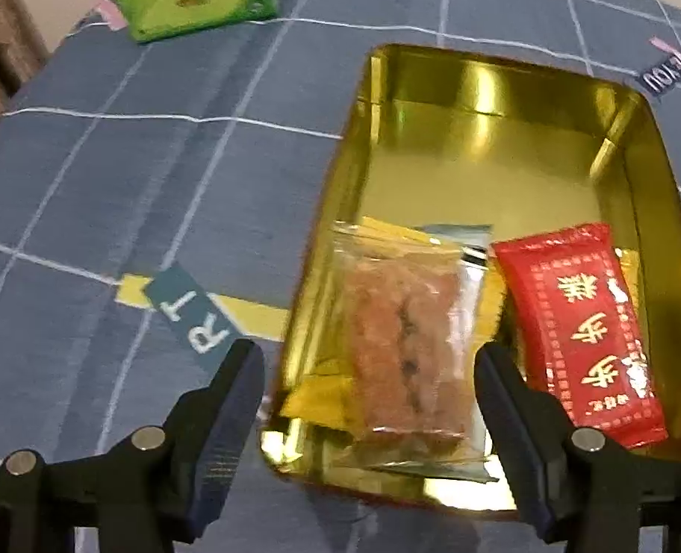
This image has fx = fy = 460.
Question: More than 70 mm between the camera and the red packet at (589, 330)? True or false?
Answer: True.

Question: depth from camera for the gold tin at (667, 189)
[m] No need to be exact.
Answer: 0.19 m.

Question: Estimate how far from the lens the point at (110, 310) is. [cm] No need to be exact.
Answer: 23 cm.

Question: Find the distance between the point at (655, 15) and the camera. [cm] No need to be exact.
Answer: 34 cm.

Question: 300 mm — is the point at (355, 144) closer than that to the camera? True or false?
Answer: True.

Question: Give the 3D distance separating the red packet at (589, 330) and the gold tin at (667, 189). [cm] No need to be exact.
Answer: 10 cm.

